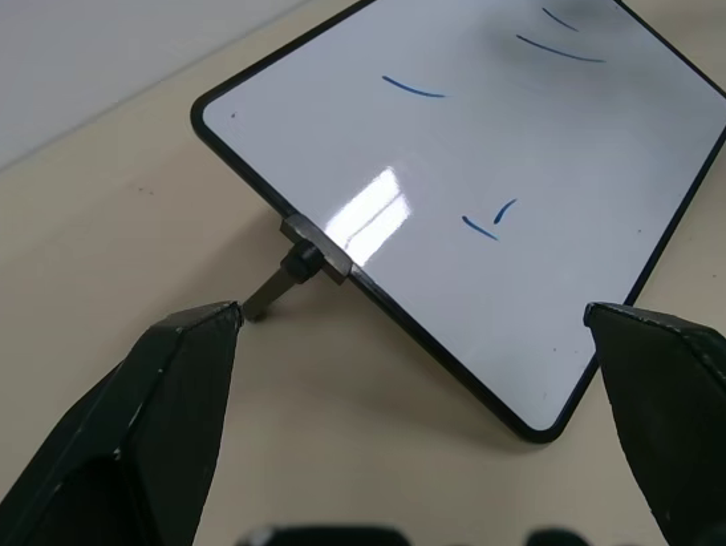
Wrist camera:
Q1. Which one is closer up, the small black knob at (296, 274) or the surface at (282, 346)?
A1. small black knob at (296, 274)

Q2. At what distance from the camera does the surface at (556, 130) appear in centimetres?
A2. 27.3

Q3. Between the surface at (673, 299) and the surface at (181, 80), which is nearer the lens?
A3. surface at (673, 299)

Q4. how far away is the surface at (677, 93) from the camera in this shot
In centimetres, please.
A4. 32.1

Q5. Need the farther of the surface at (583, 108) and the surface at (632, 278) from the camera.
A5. surface at (583, 108)

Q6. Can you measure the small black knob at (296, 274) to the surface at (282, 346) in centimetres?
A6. 7.5

